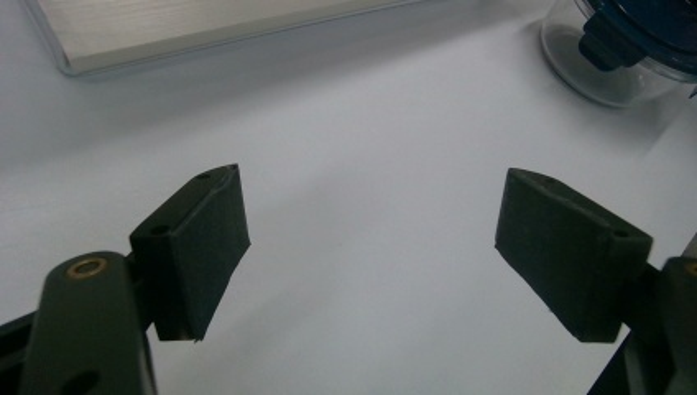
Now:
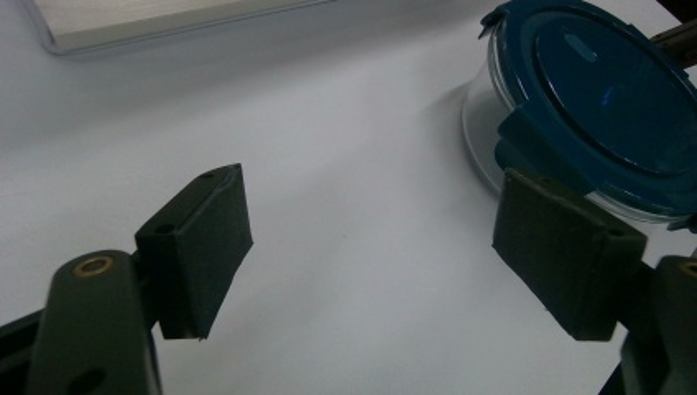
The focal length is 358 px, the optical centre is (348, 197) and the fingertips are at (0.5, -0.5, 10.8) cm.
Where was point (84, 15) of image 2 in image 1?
[98, 39]
